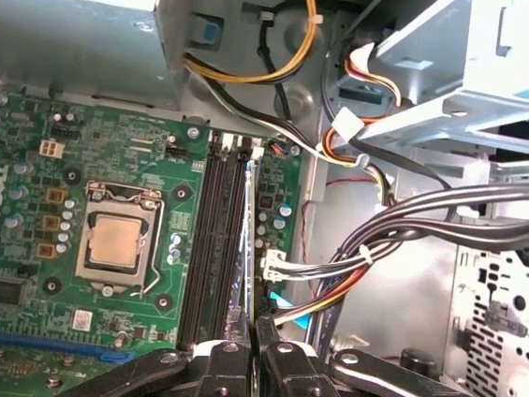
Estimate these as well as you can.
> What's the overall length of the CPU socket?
~0.072 m
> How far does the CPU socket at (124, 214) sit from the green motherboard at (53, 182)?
~0.054 m
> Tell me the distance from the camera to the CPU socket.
~0.251 m
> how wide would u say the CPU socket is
~0.050 m
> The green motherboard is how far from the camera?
~0.252 m
